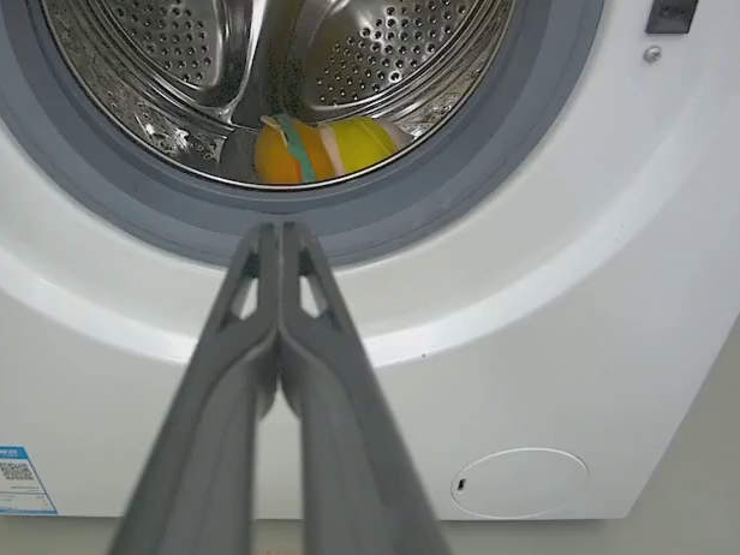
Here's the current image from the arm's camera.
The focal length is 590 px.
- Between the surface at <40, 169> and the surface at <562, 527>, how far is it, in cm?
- roughly 56.2 cm
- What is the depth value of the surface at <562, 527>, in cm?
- roughly 61.6 cm
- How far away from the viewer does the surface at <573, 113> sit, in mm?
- roughly 343 mm
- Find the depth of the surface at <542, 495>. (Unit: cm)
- roughly 56.0 cm
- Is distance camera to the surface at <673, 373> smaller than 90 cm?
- yes
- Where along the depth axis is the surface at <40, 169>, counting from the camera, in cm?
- roughly 33.7 cm
